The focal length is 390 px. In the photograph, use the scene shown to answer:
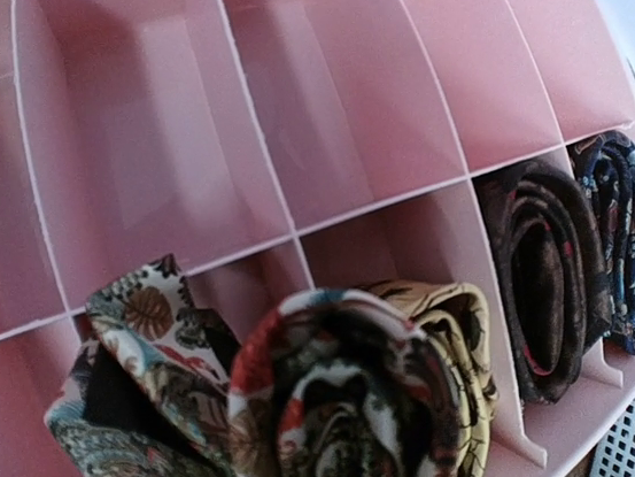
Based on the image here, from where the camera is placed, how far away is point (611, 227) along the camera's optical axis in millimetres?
137

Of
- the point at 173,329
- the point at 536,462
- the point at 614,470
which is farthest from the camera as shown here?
the point at 614,470

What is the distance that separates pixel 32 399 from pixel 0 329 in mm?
32

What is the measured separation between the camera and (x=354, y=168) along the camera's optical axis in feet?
0.555

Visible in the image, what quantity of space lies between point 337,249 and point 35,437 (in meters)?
0.159

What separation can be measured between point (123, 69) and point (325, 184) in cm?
10.2

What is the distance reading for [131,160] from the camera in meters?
0.140

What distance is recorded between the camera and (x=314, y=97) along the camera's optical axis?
16.6cm

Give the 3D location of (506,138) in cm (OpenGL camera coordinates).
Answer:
(7.7, 4.1, -14.1)

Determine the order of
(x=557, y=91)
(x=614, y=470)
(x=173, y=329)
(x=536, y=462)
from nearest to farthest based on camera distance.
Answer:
1. (x=173, y=329)
2. (x=536, y=462)
3. (x=557, y=91)
4. (x=614, y=470)

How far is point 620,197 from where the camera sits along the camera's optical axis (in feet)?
0.443

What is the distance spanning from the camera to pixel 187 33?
0.479 ft

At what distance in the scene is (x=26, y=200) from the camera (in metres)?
0.125

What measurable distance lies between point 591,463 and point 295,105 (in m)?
0.356

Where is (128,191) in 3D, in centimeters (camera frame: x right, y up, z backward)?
(-7.5, 1.9, -14.0)

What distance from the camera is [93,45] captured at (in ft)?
0.431

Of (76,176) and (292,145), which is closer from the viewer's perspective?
(76,176)

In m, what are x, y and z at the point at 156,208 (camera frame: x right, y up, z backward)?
(-0.063, 0.012, -0.143)

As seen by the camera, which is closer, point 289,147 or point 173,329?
point 173,329

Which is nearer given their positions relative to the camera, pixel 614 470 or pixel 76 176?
pixel 76 176

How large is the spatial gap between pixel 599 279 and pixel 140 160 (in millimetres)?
189

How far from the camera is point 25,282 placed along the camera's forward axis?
124 mm
